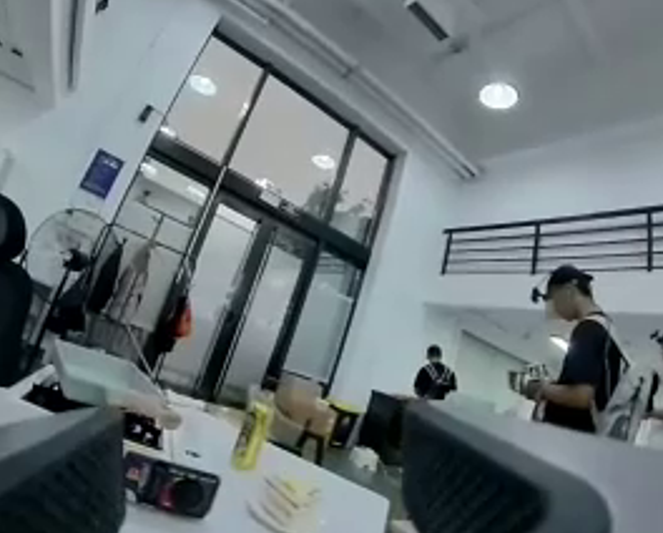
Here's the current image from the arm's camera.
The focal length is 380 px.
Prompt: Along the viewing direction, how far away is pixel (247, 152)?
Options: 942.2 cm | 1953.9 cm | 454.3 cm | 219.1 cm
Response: 454.3 cm

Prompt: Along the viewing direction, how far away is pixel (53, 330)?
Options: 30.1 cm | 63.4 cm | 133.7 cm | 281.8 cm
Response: 281.8 cm

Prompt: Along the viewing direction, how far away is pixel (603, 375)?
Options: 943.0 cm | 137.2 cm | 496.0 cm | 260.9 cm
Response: 137.2 cm

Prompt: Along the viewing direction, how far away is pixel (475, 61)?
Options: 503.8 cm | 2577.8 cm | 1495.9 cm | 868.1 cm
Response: 503.8 cm

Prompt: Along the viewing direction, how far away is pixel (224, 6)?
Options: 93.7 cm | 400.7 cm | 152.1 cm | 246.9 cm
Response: 400.7 cm

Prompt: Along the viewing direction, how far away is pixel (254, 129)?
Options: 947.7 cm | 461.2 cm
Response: 461.2 cm

